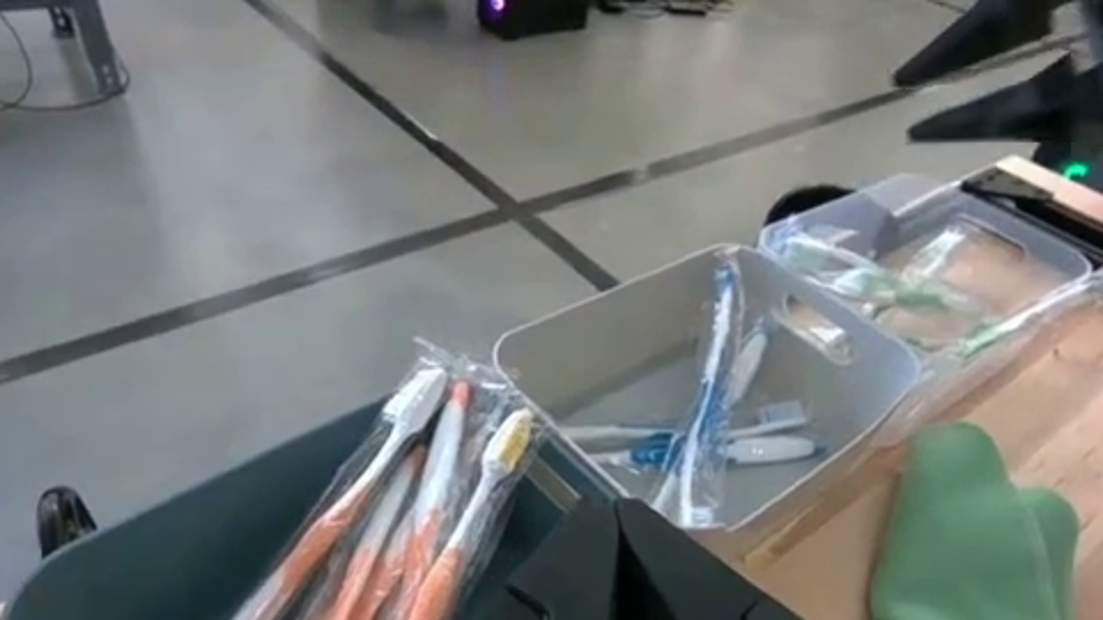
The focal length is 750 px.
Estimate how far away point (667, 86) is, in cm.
308.5
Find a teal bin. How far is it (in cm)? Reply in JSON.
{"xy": [120, 607], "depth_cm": 26.5}
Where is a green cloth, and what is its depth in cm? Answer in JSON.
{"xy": [975, 570], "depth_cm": 36.7}
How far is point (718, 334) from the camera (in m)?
0.411
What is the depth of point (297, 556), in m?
0.294
